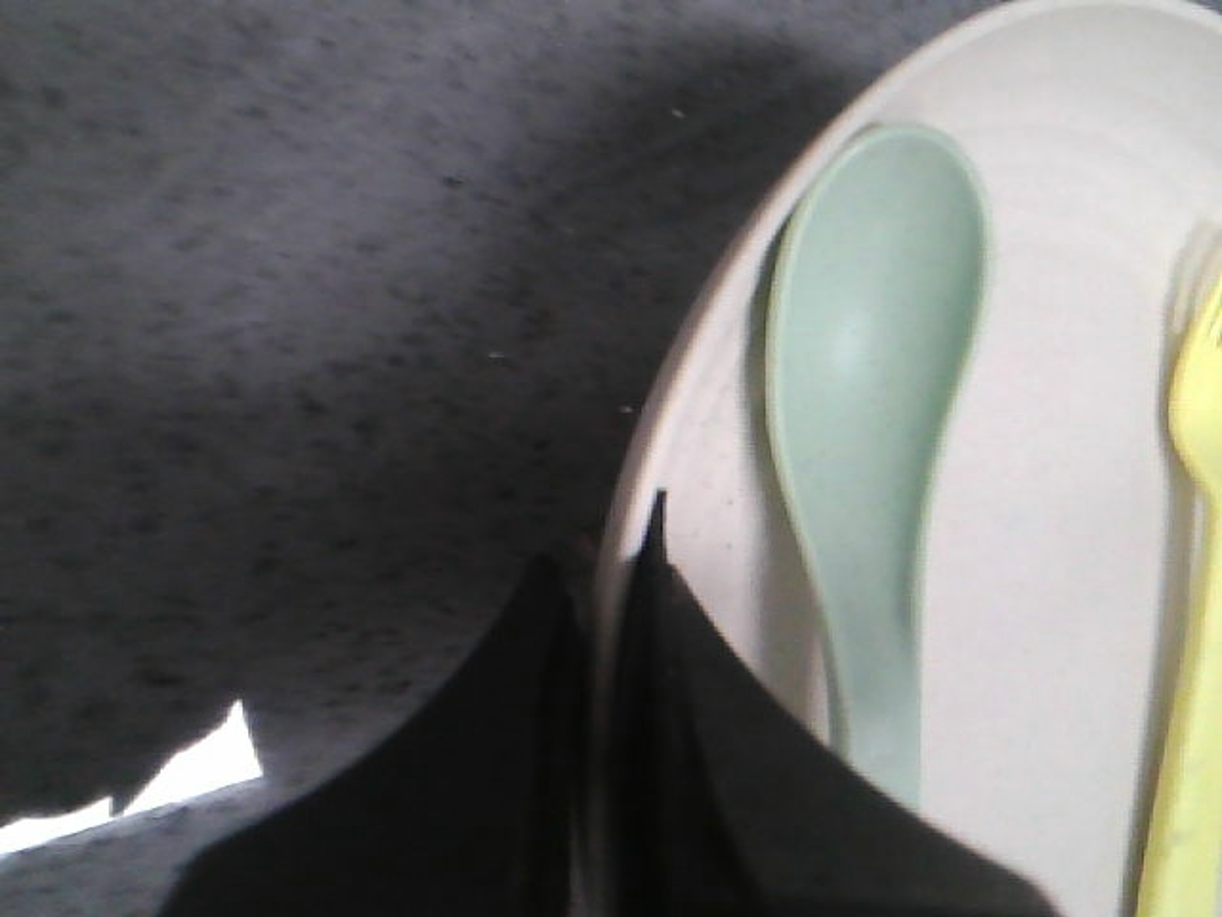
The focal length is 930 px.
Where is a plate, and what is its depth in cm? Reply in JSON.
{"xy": [1070, 497], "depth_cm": 19.3}
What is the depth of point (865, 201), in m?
0.153
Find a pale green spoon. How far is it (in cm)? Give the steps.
Position in the image: (869, 402)
Edges: (826, 668), (897, 126)
Span in the image = sqrt((897 - 826)^2 + (668 - 126)^2) = 547 px
Real span ≈ 9.2 cm
Distance = focal length * real span / span in the image = 930 * 9.2 / 547 = 15.6 cm
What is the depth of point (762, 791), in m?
0.071
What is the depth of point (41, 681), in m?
0.144
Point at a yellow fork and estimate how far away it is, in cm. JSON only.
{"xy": [1194, 575], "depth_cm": 21.5}
